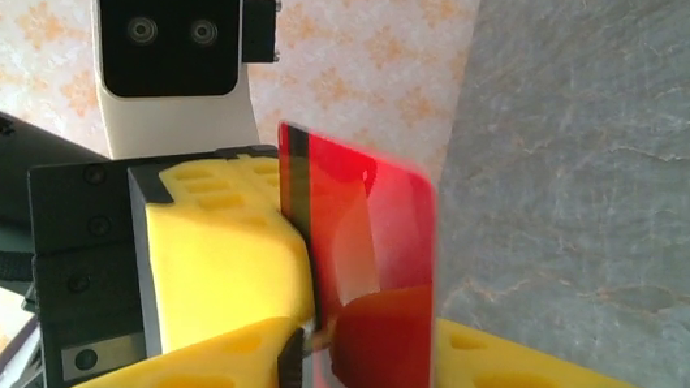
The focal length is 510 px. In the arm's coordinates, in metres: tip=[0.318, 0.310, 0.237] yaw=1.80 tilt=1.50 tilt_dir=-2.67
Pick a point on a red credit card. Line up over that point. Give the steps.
Red credit card: pixel (374, 271)
Going straight down, the gripper lands at: (354, 339)
Error right in the image ≈ 0.026 m
Error up in the image ≈ -0.004 m
Image right, in the arm's axes = (cos(yaw), sin(yaw)) = (cos(1.80), sin(1.80)) = (-0.227, 0.974)
Image up, in the arm's axes = (-sin(yaw), cos(yaw)) = (-0.974, -0.227)
Move = error right * image right + error up * image up = 0.026 * (-0.227, 0.974) + (-0.004) * (-0.974, -0.227) = (-0.002, 0.026) m
Target = tip + move = (0.318, 0.310) + (-0.002, 0.026) = (0.316, 0.336) m
Distance to move = sqrt((-0.002)^2 + 0.026^2) = 0.026 m
Lined up already (within 0.02 m)? 0.026 >= 0.02, so no
